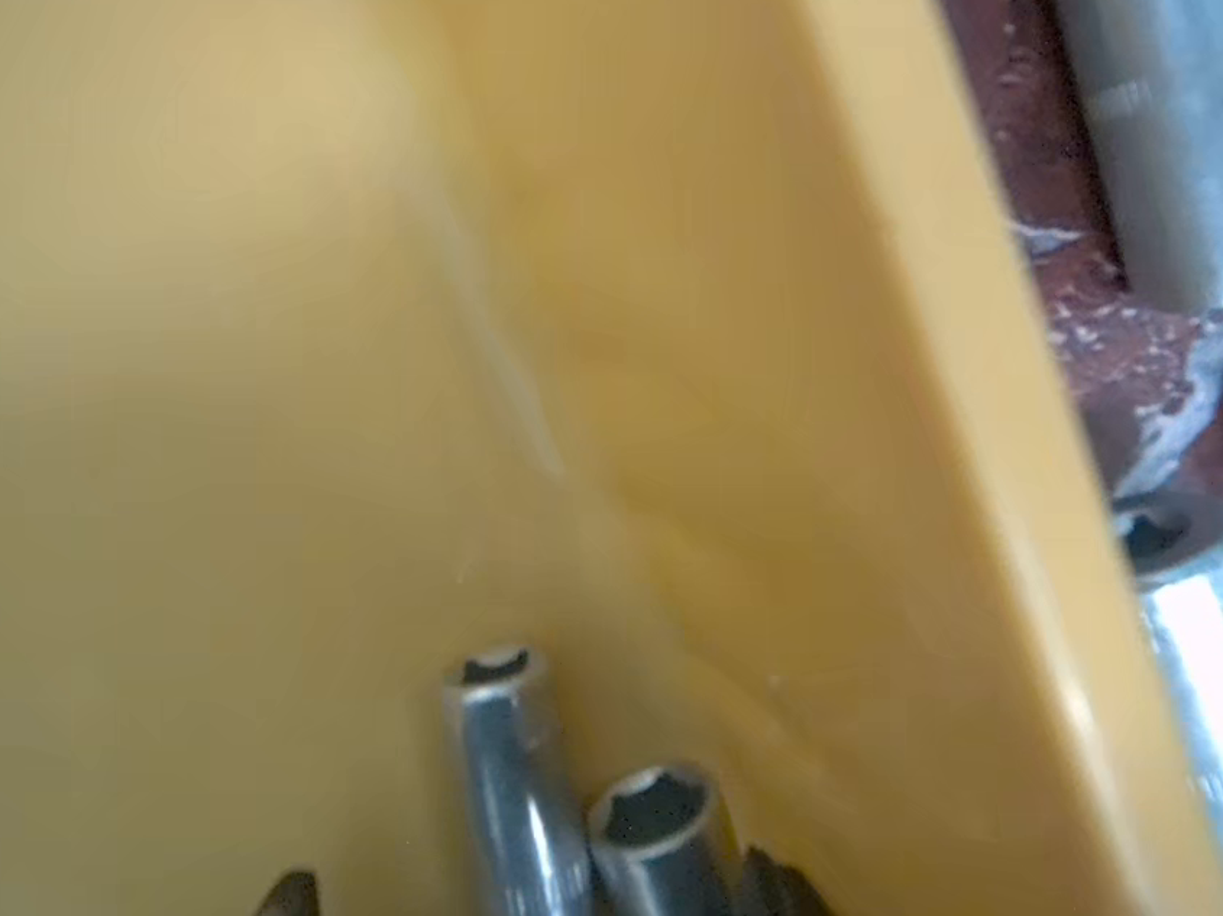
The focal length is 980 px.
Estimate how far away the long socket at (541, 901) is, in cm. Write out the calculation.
Actual size ≈ 1.1 cm
Edge pixels: (481, 913), (592, 892)
Size in the image = √((592 - 481)² + (913 - 892)²) = 113 px
Distance = focal length · actual size / size in the image = 980 · 1.1 / 113 = 9.5 cm
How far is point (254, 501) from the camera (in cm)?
9.9
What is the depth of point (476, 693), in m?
0.095
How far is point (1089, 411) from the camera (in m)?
0.118
